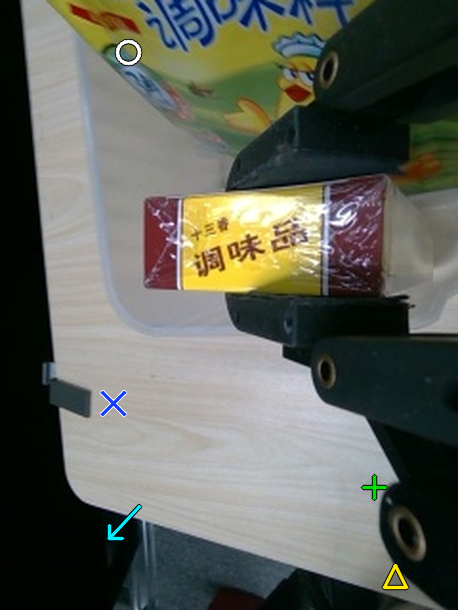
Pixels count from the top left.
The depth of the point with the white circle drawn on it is 141 millimeters.
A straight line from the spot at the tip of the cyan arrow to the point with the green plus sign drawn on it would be 1144 millimeters long.
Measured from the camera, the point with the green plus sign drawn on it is 225 millimeters away.
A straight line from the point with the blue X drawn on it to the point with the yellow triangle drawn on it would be 208 millimeters long.
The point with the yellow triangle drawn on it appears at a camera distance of 225 millimeters.
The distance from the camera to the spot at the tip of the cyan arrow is 1152 millimeters.
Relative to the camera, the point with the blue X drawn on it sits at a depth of 313 millimeters.
